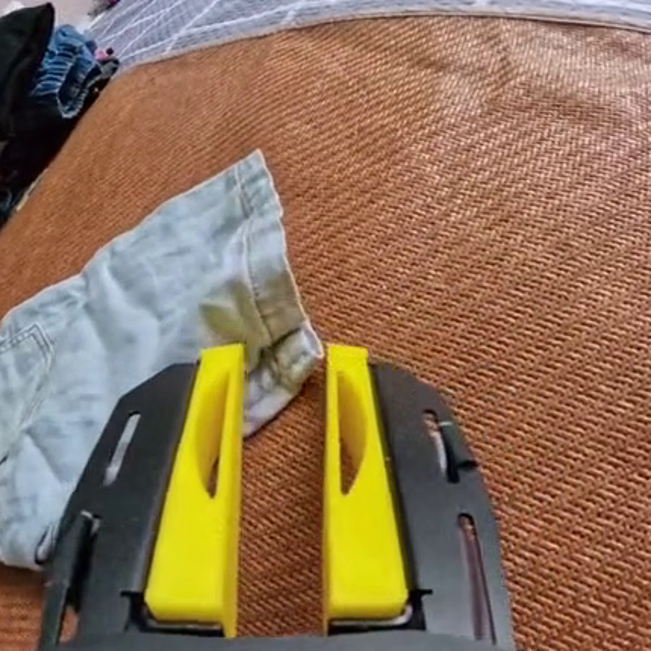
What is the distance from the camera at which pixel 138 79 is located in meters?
0.585

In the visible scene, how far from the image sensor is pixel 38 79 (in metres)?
0.539

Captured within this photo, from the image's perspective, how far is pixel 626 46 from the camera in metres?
0.251

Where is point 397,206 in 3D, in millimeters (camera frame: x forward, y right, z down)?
(274, 48, -78)

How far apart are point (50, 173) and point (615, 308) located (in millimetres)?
748

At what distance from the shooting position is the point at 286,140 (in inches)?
13.74

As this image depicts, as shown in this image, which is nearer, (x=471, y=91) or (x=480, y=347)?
(x=480, y=347)

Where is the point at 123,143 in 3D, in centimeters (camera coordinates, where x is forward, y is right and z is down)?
(49.5, -26.1, -24.4)

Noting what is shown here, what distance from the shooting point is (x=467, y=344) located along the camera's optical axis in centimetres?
21.5

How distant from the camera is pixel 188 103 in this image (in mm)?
462

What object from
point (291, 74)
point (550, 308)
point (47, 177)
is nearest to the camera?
point (550, 308)

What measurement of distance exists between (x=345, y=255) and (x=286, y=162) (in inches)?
4.63

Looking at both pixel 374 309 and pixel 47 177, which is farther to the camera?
pixel 47 177

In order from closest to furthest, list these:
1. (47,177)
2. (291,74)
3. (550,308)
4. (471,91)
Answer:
(550,308), (471,91), (291,74), (47,177)

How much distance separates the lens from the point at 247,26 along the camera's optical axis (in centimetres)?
50.1

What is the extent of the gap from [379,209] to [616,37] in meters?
0.262

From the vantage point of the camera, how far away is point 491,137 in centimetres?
26.7

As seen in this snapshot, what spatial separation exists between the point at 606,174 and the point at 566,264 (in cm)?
7.2

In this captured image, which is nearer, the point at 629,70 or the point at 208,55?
the point at 629,70

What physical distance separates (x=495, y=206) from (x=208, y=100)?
14.21 inches

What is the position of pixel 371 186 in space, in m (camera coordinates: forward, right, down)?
(0.290, 0.033, -0.097)

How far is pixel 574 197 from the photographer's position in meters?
0.225

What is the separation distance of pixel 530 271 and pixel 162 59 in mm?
651
